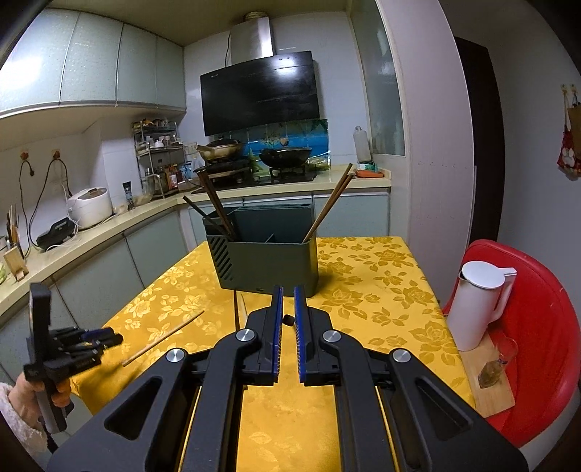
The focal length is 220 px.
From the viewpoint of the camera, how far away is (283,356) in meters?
0.288

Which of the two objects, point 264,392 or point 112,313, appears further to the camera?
point 112,313

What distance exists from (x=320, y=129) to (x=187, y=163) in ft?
3.587

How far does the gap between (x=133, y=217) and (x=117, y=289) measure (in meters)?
0.351

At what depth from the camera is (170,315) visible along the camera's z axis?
388 millimetres

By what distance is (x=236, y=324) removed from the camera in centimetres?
35.5

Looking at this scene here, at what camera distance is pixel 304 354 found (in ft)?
0.231

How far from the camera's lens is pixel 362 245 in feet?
1.968

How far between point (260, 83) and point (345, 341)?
64.07 inches

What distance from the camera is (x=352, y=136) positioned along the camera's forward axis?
4.677 feet

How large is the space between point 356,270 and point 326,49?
1.624 meters

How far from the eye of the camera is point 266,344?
0.074 metres

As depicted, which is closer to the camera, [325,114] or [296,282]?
[296,282]

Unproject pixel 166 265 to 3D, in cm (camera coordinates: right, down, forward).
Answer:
(-69.0, 15.7, 112.9)

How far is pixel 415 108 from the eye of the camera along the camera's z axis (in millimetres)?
607

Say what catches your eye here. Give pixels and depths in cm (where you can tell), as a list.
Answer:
- rice cooker (90,207)
- red chair (537,327)
- dark green utensil holder (268,261): 40.4 cm
- small glass (497,359)
- counter (119,222): 84.5 cm
- white jug (479,301)

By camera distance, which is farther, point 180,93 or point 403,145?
point 180,93

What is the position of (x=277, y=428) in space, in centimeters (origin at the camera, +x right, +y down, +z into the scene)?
(-1.2, 21.1, 18.1)
